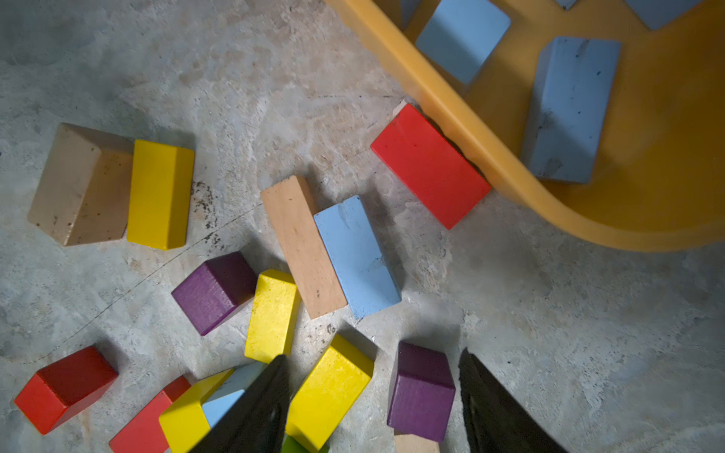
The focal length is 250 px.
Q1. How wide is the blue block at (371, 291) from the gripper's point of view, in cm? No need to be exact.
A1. 3 cm

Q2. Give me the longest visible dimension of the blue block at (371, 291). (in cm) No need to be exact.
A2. 6 cm

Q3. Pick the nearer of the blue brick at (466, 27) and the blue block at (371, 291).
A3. The blue brick

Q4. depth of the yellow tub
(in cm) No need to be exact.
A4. 9 cm

